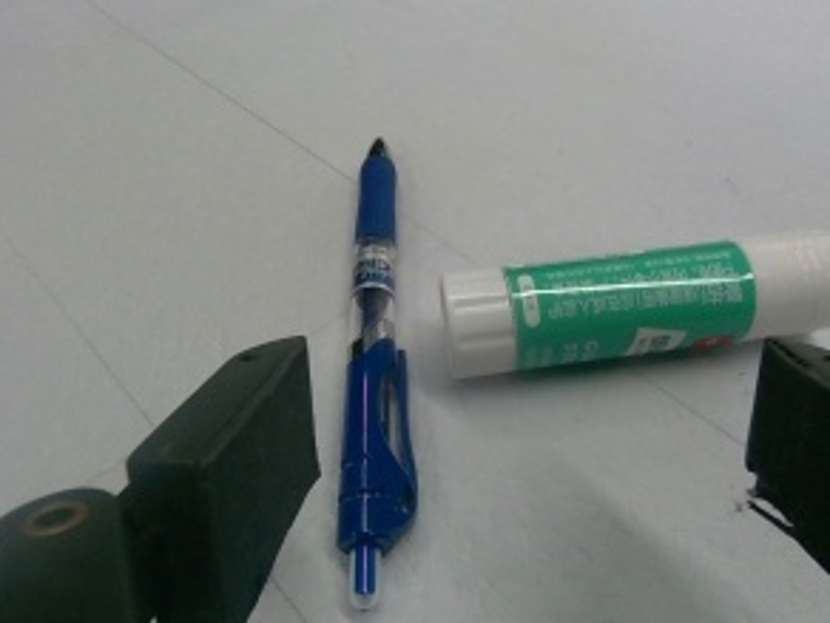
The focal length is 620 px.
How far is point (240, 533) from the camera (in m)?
0.071
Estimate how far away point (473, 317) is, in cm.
13.8
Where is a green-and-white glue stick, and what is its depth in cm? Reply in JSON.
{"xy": [643, 302], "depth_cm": 14.0}
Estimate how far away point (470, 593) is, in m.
0.122
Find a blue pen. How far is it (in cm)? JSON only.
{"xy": [373, 376], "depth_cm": 14.2}
